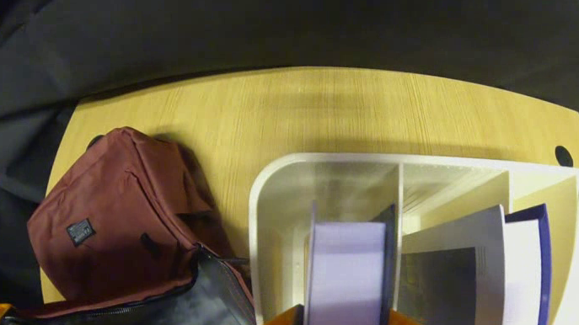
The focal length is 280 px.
(1) Depth of the spot at pixel (x=317, y=34) from the viewer, in millimeters?
Solution: 316
(2) The spot at pixel (x=329, y=125) is how far from the spot at pixel (x=273, y=29), in millimeters?
Solution: 166
(3) What distance separates the spot at pixel (x=273, y=29) from the camera, in millimeters?
Solution: 303
(4) From this vantage point, how far off is the spot at pixel (x=259, y=59), in millimeters?
Solution: 374
(5) What's the depth to the spot at pixel (x=464, y=231), in millimeters?
Solution: 111
(6) At what distance from the camera does the spot at pixel (x=344, y=147) appear, in millimeters?
Solution: 343
(7) Which of these is closer to the viewer: the spot at pixel (x=179, y=193) or the spot at pixel (x=329, y=125)?
Solution: spot at pixel (x=179, y=193)
